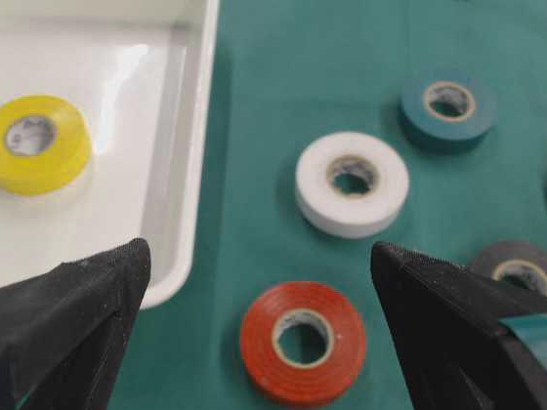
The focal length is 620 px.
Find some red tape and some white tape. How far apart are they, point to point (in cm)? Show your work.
Red tape: pixel (299, 386), depth ≈ 34.9 cm
White tape: pixel (356, 212), depth ≈ 40.8 cm
Offset in the image plane ≈ 10.8 cm
Depth offset = 40.8 − 34.9 = 5.9 cm
Total distance = √(offset in the image plane² + depth offset²) = √(10.8² + 5.9²) = 12.3 cm
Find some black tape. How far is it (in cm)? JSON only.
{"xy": [514, 263], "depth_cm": 39.2}
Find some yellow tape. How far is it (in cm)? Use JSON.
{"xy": [32, 146], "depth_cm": 43.9}
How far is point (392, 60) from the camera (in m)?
0.502
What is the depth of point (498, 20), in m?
0.527
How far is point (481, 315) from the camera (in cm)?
10.4
